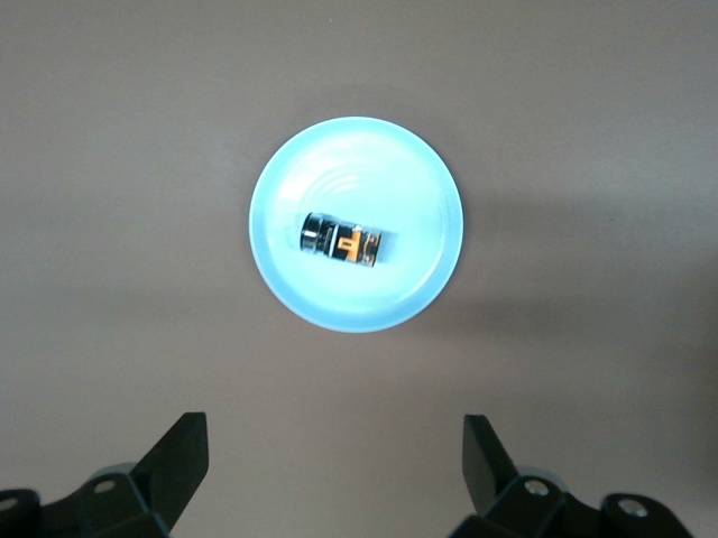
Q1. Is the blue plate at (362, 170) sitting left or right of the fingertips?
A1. Right, judging by the image.

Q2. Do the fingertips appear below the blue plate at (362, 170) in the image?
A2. Yes.

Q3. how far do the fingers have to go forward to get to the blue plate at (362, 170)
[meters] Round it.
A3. 0.22 m from the fingertips.

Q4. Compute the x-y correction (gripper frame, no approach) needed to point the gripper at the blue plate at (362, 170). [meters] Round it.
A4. It's 0.01 m to the right and 0.13 m up.

